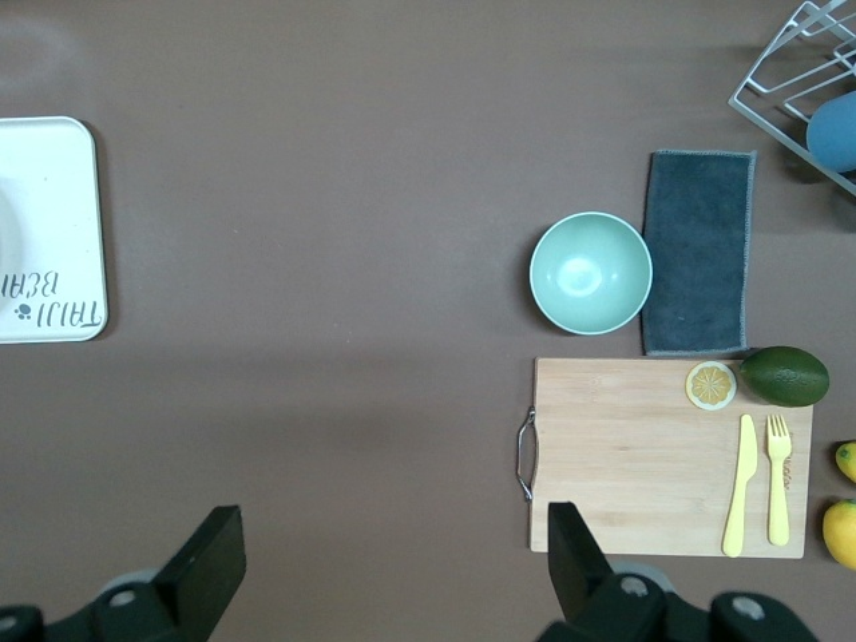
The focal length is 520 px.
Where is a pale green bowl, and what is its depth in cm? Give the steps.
Pixel: (590, 268)
Edge pixels: (530, 272), (652, 272)
Apparent size = 652 − 530 = 122 px
True size ≈ 13.1 cm
Distance = focal length × true size ÷ apparent size = 520 × 13.1 ÷ 122 = 55.8 cm
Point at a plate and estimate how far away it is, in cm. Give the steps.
Pixel: (51, 250)
Edge pixels: (54, 117), (54, 340)
Apparent size = 340 − 117 = 223 px
True size ≈ 26.4 cm
Distance = focal length × true size ÷ apparent size = 520 × 26.4 ÷ 223 = 61.6 cm
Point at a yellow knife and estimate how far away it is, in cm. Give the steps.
Pixel: (746, 455)
Edge pixels: (732, 557), (752, 420)
Apparent size = √((752 − 732)² + (557 − 420)²) = 138 px
True size ≈ 16.6 cm
Distance = focal length × true size ÷ apparent size = 520 × 16.6 ÷ 138 = 62.6 cm
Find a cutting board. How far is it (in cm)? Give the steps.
Pixel: (644, 460)
Edge pixels: (537, 452), (808, 460)
Apparent size = √((808 − 537)² + (460 − 452)²) = 271 px
True size ≈ 32.4 cm
Distance = focal length × true size ÷ apparent size = 520 × 32.4 ÷ 271 = 62.2 cm
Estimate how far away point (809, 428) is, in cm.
60.8
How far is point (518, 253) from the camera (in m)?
0.61
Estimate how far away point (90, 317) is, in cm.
61.8
